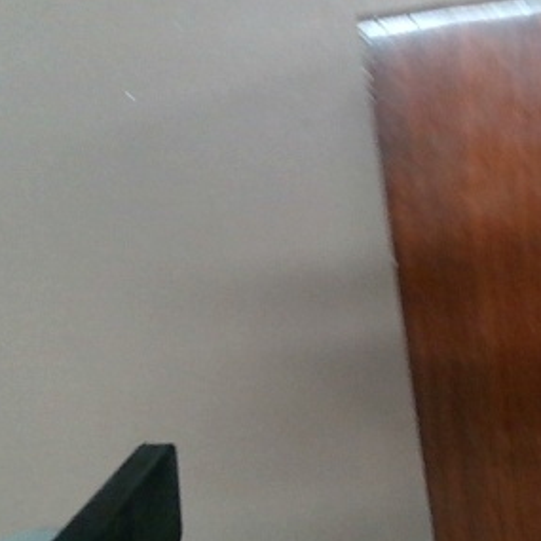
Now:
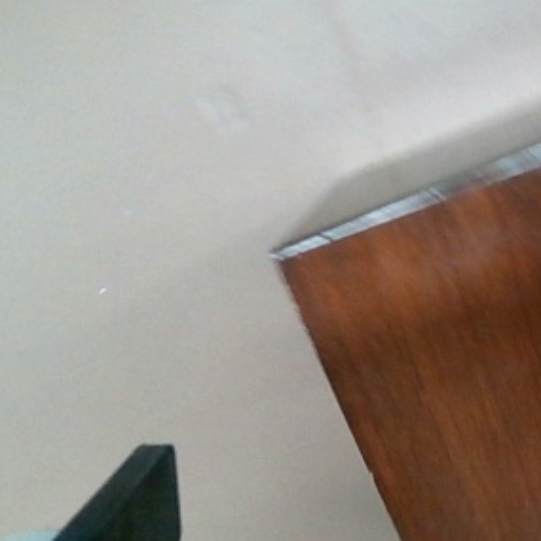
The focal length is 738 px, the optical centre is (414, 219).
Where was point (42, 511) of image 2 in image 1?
[5, 305]
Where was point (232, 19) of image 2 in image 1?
out of view
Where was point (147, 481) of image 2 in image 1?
on the gripper
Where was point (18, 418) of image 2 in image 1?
[6, 205]
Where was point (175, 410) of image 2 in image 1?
[167, 233]
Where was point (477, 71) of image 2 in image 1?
out of view
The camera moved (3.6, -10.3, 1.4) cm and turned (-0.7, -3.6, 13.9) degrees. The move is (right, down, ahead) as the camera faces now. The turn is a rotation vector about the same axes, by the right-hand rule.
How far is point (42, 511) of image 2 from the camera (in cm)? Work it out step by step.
Match in image 1: (5, 305)
Lens distortion: small
With the camera's turn undone = (5, 305) rotated by (0.7, 3.6, -13.9) degrees = (94, 381)
Shift in y = 381 - 511 = -130 px
Pixels from centre = 381 - 219 = 162 px
Depth = (focal length * move down - pixels from centre * move ahead) / shift = (738 * (-10.3) - 162 * 1.4) / (-130) = (-7601.4 - 226.8) / (-130) = -7828.2 / (-130) = 60.2 cm
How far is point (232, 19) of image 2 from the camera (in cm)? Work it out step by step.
Match in image 1: out of view, so can't triangulate
Depth by eye ≈ 50.7 cm
